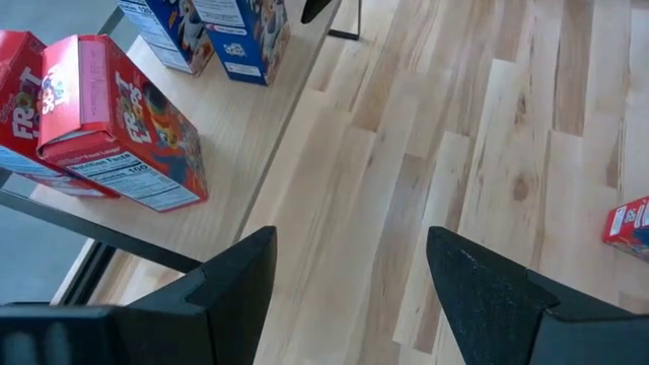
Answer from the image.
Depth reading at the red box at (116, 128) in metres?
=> ~0.176 m
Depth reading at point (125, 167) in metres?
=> ~0.200 m
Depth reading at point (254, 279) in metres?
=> ~0.081 m
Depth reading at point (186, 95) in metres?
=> ~0.322 m
